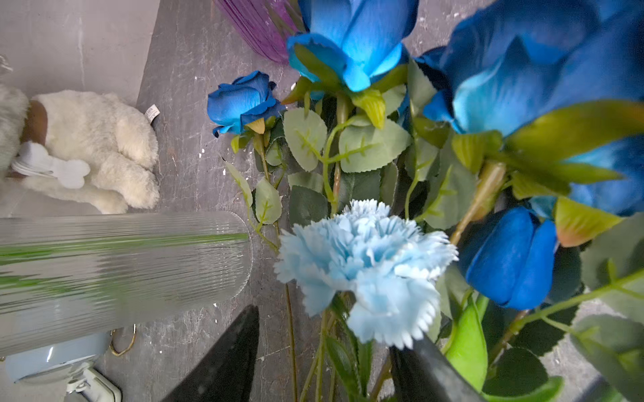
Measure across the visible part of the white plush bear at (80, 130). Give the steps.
Actual span ≈ 14.1 cm
Edge pixels: (73, 200), (84, 92)
Apparent span = √((84 − 73)² + (200 − 92)²) = 109 px
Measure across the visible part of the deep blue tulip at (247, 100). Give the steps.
Actual span ≈ 5.9 cm
Edge pixels: (209, 117), (271, 91)
Apparent span = √((271 − 209)² + (117 − 91)²) = 67 px
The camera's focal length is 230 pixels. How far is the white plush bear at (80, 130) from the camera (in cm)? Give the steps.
Distance from the camera = focal length × actual span ÷ apparent span = 230 × 14.1 ÷ 109 = 29.8 cm
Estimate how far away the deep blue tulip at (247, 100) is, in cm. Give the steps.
Distance from the camera = focal length × actual span ÷ apparent span = 230 × 5.9 ÷ 67 = 20.3 cm
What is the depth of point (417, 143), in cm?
11.3
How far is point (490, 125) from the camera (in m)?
0.075
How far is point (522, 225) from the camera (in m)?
0.097
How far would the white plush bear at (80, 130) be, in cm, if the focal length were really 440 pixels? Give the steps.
Distance from the camera = focal length × actual span ÷ apparent span = 440 × 14.1 ÷ 109 = 56.9 cm
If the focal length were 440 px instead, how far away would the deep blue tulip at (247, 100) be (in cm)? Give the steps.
Distance from the camera = focal length × actual span ÷ apparent span = 440 × 5.9 ÷ 67 = 38.7 cm
